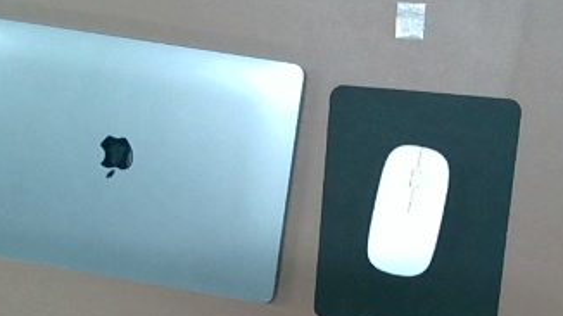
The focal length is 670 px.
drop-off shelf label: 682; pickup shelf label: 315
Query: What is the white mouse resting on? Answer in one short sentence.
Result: The white mouse is resting on a dark mouse pad.
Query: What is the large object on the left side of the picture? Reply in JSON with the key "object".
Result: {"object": "laptop"}
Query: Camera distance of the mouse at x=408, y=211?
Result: 584 millimetres
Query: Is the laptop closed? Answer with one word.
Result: Yes
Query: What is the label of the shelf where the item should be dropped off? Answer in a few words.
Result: Shelf label 682
